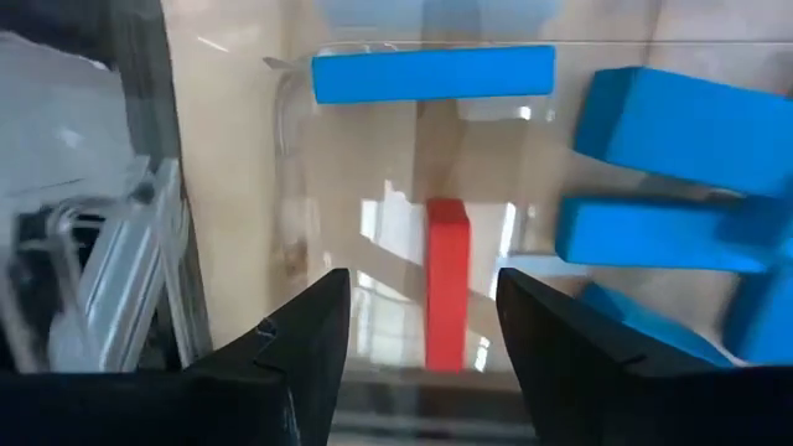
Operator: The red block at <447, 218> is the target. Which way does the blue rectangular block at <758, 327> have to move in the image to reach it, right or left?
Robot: left
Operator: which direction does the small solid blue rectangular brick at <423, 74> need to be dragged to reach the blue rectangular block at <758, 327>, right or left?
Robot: right
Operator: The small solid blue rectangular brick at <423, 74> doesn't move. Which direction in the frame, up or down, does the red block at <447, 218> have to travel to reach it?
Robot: up
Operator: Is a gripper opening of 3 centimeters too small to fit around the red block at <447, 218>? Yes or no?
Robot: no
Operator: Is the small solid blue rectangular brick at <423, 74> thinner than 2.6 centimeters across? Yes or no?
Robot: yes
